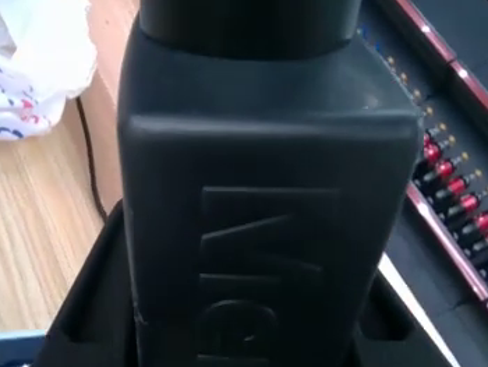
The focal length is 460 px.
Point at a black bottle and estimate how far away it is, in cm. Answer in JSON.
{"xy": [268, 109], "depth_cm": 5.1}
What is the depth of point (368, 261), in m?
0.062
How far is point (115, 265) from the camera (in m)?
0.097
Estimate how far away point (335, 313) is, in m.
0.069
